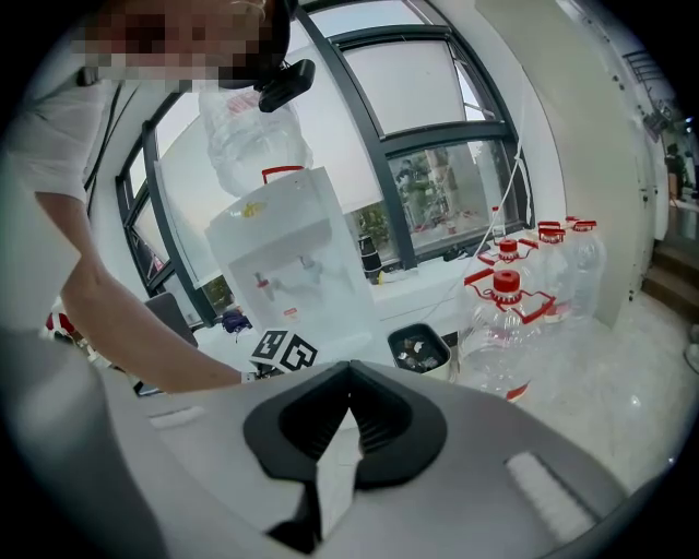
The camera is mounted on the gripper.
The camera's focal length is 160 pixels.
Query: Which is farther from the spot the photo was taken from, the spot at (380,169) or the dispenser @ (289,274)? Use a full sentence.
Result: Of the spot at (380,169) and the dispenser @ (289,274), the more remote from the camera is the spot at (380,169).
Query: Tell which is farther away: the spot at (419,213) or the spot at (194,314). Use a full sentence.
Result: Between the spot at (419,213) and the spot at (194,314), the more distant from the lens is the spot at (194,314).
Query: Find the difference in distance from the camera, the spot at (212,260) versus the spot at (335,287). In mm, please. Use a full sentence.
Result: The spot at (212,260) is more remote from the camera than the spot at (335,287) by 719mm.
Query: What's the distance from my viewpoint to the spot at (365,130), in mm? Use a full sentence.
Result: From the lens, the spot at (365,130) is about 651mm away.
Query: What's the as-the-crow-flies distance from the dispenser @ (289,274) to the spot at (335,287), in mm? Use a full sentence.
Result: Taking depth into account, the dispenser @ (289,274) and the spot at (335,287) are 105mm apart.
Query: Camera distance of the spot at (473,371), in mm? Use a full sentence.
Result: The scene depth at the spot at (473,371) is 371mm.
